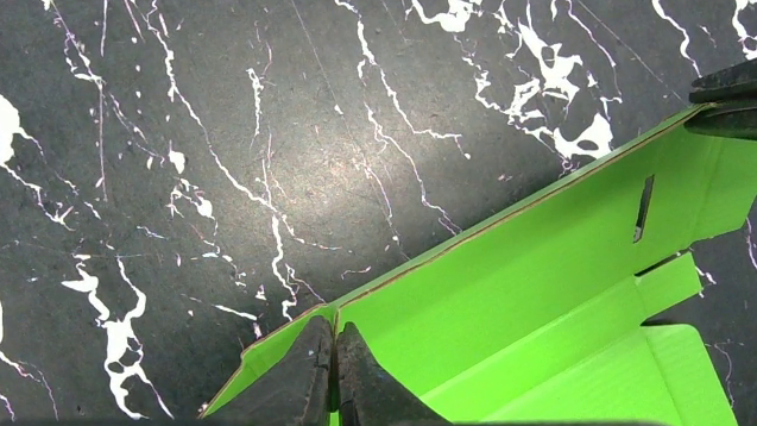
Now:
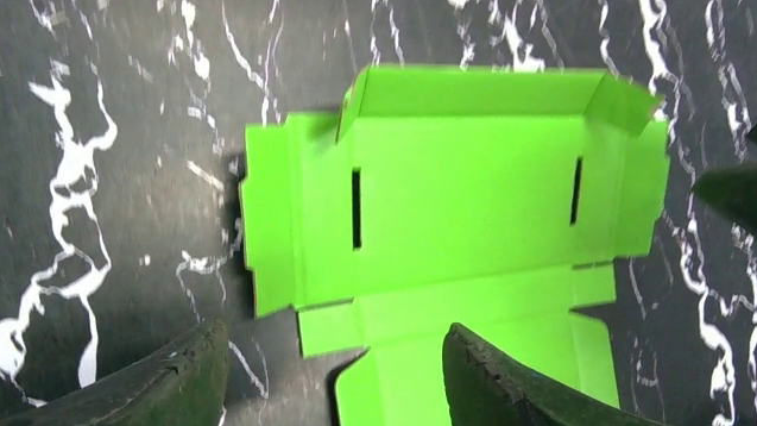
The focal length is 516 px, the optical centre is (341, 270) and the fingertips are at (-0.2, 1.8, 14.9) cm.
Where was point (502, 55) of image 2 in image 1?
[524, 65]
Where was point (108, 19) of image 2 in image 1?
[109, 197]
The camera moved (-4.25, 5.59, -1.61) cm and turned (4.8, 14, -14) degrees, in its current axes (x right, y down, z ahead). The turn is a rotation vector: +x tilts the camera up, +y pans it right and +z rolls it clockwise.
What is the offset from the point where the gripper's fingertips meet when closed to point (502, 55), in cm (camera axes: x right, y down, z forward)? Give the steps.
In image 1: (524, 65)
Lens distortion: small
With the camera's turn undone = (524, 65) rotated by (-4.8, -14, 14) degrees = (424, 155)
Shift in y = 155 - 55 = 100 px
Pixels from centre = 155 - 270 = -115 px
Depth = (focal length · move down - pixels from centre · move ahead) / shift = (516 · 5.59 - (-115) · (-1.61)) / 100 = (2884.44 - 185.15) / 100 = 2699.29 / 100 = 27.0 cm
Right of the camera = (x - centre x) · depth / focal length = (502 - 341) · 27.0 / 516 = 8.4 cm
Down from the camera = (y - centre y) · depth / focal length = (55 - 270) · 27.0 / 516 = -11.2 cm
Offset = (right, down, depth) - fingertips = (8.4, -11.2, 27.0) - (-0.2, 1.8, 14.9) = (8.6, -13.0, 12.1) cm
Between the fingers? no
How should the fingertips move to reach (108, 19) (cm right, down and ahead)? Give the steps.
In image 1: (109, 197)
Lens distortion: small
With the camera's turn undone = (109, 197) rotated by (-4.8, -14, 14) degrees = (-34, 155)
Shift in x = -34 - 108 = -142 px
Pixels from centre = -34 - 341 = -375 px
Depth = (focal length · move right - pixels from centre · move ahead) / shift = (516 · (-4.25) - (-375) · (-1.61)) / (-142) = (-2193 - 603.75) / (-142) = -2796.75 / (-142) = 19.7 cm
Right of the camera ≈ -9.0 cm
Down from the camera ≈ -9.6 cm
Offset = (right, down, depth) - fingertips = (-9.0, -9.6, 19.7) - (-0.2, 1.8, 14.9) = (-8.8, -11.4, 4.8) cm
Between the fingers? no
